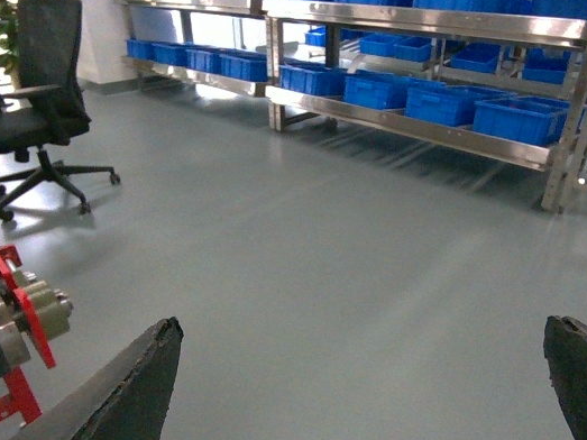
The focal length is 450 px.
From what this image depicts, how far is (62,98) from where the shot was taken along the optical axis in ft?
7.01

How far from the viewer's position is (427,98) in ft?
7.91

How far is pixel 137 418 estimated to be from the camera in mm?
80

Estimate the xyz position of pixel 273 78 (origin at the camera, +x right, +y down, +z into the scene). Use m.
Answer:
(-0.137, -0.976, 3.145)

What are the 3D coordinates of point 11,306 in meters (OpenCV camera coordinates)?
(-0.301, 0.094, 0.496)

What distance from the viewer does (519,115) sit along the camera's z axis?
2073 millimetres

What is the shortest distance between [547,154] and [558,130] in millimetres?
235

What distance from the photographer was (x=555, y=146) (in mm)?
2095

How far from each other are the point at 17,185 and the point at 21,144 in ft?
1.04

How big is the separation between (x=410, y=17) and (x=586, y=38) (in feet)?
2.65

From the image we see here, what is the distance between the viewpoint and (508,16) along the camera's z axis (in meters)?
1.93

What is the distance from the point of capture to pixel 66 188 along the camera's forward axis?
7.632ft

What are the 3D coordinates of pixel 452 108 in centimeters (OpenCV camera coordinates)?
(83.2, -58.4, 232.5)

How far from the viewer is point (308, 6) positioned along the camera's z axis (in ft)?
8.69

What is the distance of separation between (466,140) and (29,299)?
2.18 m

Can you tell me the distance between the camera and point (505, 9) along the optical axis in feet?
7.64

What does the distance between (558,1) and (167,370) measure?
2.72m
